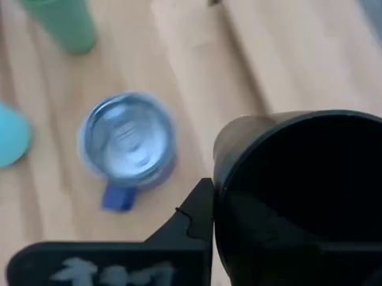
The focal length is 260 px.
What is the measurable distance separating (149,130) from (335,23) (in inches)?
12.75

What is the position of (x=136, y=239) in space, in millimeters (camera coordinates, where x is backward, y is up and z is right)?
(-339, -129, -72)

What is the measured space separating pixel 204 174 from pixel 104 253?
333 millimetres

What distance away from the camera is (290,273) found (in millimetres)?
43

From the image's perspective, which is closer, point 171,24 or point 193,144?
point 193,144

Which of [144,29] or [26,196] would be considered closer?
[26,196]

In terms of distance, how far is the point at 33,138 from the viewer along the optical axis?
0.366 meters

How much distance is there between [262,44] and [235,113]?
10.3cm

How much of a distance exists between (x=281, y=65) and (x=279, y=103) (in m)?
0.058

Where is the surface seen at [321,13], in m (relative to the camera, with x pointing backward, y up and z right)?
(-0.381, 0.194, 0.194)

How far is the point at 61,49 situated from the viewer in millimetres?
401

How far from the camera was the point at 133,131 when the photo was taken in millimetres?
271

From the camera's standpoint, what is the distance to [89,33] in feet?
1.205

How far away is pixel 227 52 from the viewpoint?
16.20 inches

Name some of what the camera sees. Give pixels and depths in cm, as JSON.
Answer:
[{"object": "green cup", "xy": [61, 24], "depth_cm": 31.9}]

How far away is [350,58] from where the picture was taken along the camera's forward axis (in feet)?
1.196

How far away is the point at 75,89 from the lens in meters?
0.386

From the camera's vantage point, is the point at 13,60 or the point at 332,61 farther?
the point at 13,60
